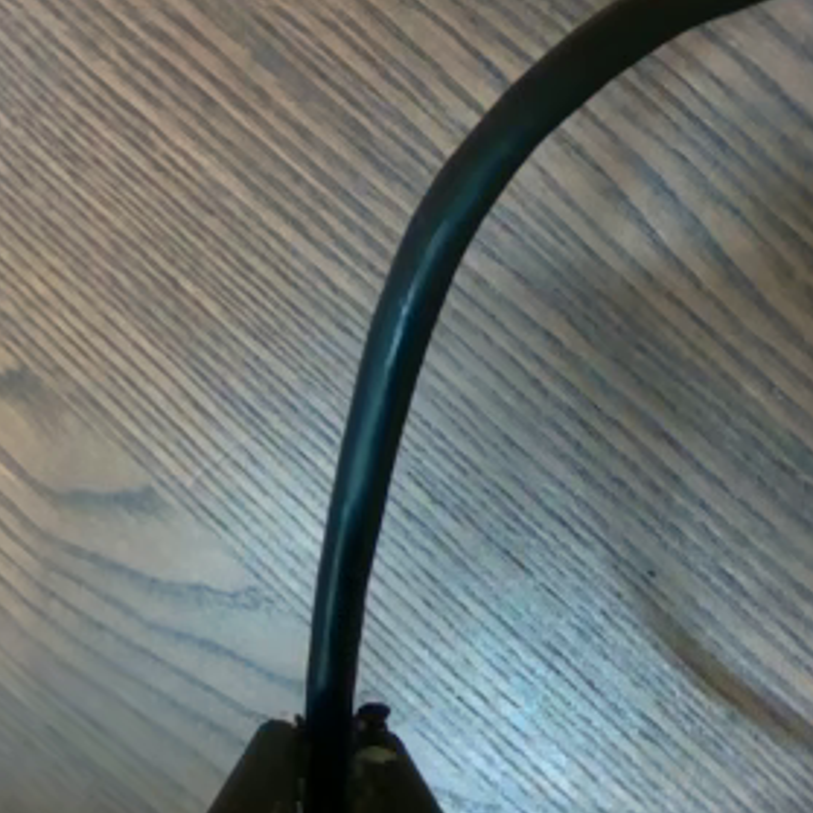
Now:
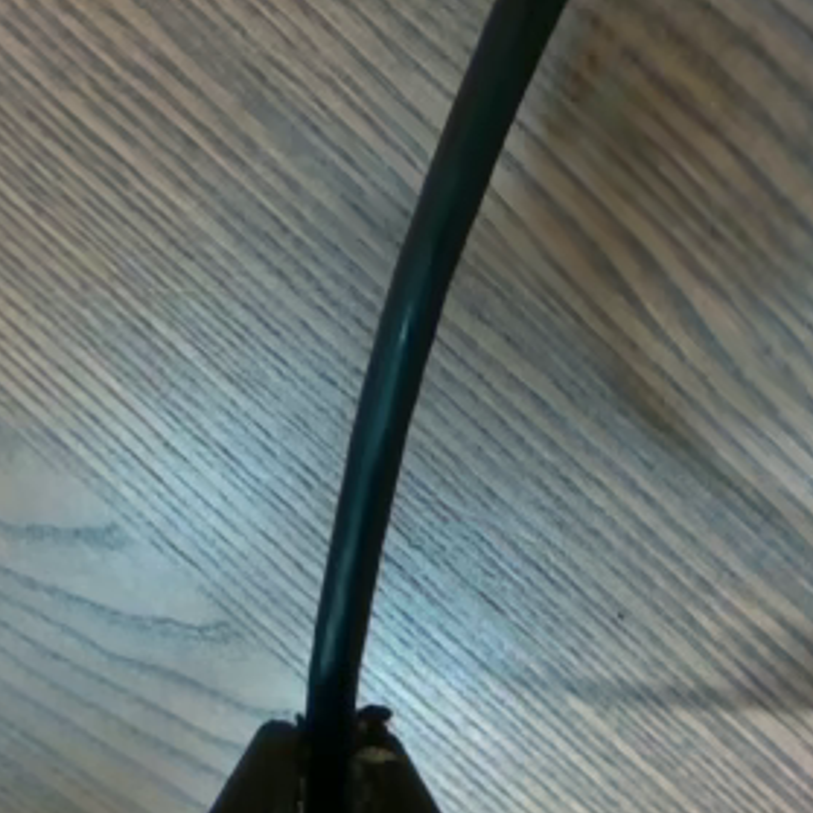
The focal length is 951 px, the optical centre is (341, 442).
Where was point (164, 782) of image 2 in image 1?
[202, 758]
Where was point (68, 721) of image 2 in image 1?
[112, 693]
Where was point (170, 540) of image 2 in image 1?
[201, 502]
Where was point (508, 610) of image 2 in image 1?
[533, 569]
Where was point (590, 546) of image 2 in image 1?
[614, 496]
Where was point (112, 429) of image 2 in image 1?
[145, 391]
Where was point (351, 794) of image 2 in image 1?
on the gripper
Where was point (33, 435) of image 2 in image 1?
[75, 400]
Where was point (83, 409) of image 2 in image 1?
[118, 372]
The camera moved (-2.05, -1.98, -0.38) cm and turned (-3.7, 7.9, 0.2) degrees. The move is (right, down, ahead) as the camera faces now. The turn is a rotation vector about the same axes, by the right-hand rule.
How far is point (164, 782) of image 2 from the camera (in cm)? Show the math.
Same point in image 1: (202, 758)
Lens distortion: small
Without the rotation = (202, 758) rotated by (3.7, -7.9, -0.2) degrees = (70, 700)
Disparity in x = 70 − 164 = -94 px
Pixels from centre = 70 − 341 = -271 px
Depth = (focal length × move right − pixels from centre × move ahead) / disparity = (951 × (-2.05) − (-271) × (-0.38)) / (-94) = (-1949.55 − 102.98) / (-94) = -2052.53 / (-94) = 21.8 cm
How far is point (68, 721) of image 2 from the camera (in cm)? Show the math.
Same point in image 1: (112, 693)
Lens distortion: small
Without the rotation = (112, 693) rotated by (3.7, -7.9, -0.2) degrees = (-27, 639)
Disparity in x = -27 − 68 = -95 px
Pixels from centre = -27 − 341 = -368 px
Depth = (focal length × move right − pixels from centre × move ahead) / disparity = (951 × (-2.05) − (-368) × (-0.38)) / (-95) = (-1949.55 − 139.84) / (-95) = -2089.39 / (-95) = 22.0 cm
